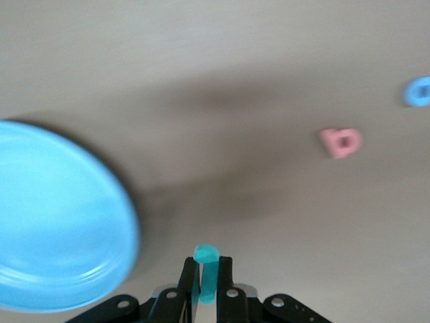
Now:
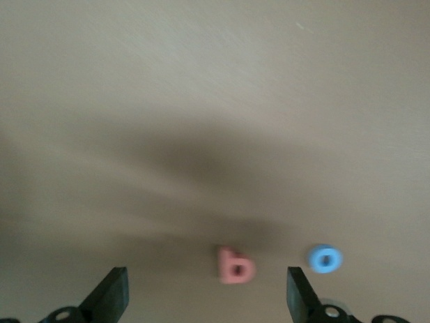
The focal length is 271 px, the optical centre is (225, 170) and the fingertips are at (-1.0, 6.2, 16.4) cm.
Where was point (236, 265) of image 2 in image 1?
[341, 137]
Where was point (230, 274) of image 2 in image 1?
[339, 148]
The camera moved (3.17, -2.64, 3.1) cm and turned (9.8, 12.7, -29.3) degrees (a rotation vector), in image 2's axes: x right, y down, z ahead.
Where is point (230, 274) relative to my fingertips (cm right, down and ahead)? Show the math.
Match in image 1: (339, 148)
Lens distortion: small
Without the rotation = (339, 148) rotated by (-9.8, -12.7, 29.3) degrees = (262, 234)
Parallax in y = 234 - 274 = -40 px
Pixels from centre = 234 - 170 = 64 px
Depth = (focal length * move down - pixels from centre * move ahead) / parallax = (271 * (-2.64) - 64 * 3.1) / (-40) = (-715.44 - 198.4) / (-40) = -913.84 / (-40) = 22.8 cm
Right of the camera = (x - centre x) * depth / focal length = (230 - 225) * 22.8 / 271 = 0.4 cm
Down from the camera = (y - centre y) * depth / focal length = (274 - 170) * 22.8 / 271 = 8.7 cm
From the fingertips = (right, down, depth) - fingertips = (0.4, 8.7, 22.8) - (-1.0, 6.2, 16.4) = (1.4, 2.5, 6.4) cm
Between the fingers? no
